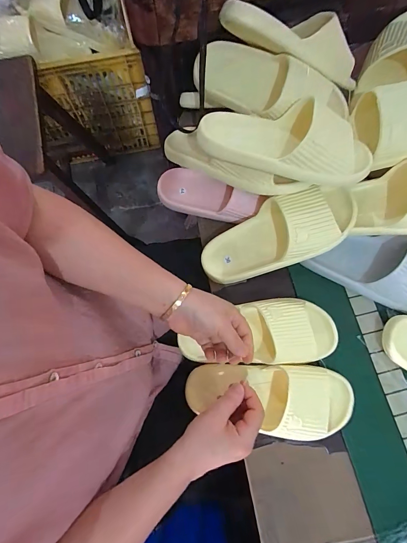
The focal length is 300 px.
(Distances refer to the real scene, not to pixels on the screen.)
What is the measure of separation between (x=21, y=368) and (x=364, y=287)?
0.47 m

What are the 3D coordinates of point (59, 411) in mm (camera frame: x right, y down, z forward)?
(-135, 132, 279)

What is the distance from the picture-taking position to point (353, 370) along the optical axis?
463 mm

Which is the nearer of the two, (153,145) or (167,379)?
(167,379)

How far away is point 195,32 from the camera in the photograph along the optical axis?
0.44 metres

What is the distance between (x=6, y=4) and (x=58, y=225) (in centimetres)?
82.7

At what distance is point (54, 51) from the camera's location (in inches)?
30.51

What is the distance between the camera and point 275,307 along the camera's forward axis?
1.470ft

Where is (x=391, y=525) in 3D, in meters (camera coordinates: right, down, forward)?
(0.252, 0.342, 0.399)

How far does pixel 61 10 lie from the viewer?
766 mm

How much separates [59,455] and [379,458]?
1.412 feet

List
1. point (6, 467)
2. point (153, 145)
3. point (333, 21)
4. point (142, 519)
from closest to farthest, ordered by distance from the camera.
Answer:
point (6, 467) < point (142, 519) < point (333, 21) < point (153, 145)

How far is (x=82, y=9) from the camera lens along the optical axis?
78.6 cm

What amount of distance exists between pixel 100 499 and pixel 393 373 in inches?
17.35

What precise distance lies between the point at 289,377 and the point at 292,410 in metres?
0.04

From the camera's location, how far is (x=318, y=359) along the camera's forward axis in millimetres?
451

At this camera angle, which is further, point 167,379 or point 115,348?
point 167,379

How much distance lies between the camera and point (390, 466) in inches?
16.78

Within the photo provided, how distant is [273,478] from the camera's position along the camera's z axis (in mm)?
420

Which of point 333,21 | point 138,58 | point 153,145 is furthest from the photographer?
point 153,145

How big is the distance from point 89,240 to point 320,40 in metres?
0.43

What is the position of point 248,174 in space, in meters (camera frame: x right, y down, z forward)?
(0.065, -0.140, 0.429)

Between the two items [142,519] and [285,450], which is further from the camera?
[285,450]
